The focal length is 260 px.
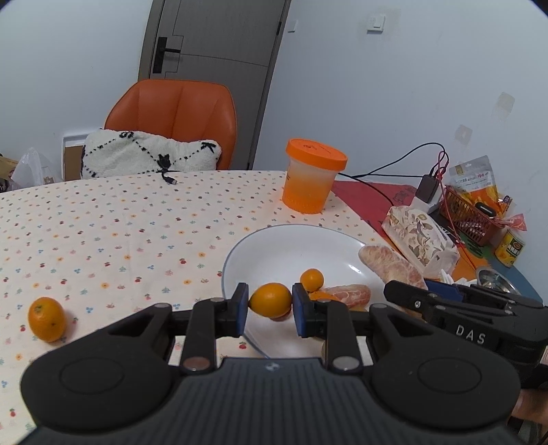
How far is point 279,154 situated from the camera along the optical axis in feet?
5.18

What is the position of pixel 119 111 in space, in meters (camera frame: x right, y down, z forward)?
(-0.516, -0.398, 0.683)

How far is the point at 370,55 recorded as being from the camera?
2.819ft

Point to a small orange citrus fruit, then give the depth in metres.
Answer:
(270, 301), 0.144 metres

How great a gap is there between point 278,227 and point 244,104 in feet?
5.12

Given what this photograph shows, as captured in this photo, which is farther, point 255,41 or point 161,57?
point 255,41

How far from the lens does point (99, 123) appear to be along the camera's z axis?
1196 mm

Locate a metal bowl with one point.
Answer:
(493, 277)

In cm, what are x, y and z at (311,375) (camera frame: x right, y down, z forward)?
(1.0, 3.6, 5.5)

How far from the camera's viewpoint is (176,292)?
0.765 feet

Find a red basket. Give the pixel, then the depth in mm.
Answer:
[469, 215], 539 mm

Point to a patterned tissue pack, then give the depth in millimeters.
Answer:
[418,236], 350 millimeters

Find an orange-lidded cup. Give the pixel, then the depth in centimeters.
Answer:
(313, 178), 39.1 centimeters

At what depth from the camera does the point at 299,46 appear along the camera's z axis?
48.82 inches

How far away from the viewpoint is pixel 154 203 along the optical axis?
35.4 cm

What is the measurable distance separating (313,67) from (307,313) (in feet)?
4.69

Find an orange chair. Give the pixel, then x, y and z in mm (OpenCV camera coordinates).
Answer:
[177, 116], at (-331, -396, 791)

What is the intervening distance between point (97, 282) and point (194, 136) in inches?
27.84

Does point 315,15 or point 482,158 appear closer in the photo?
point 482,158

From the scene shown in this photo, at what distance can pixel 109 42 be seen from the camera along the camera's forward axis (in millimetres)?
931

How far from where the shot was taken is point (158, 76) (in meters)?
1.21

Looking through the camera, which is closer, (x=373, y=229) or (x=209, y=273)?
(x=209, y=273)

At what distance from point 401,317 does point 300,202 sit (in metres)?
0.34
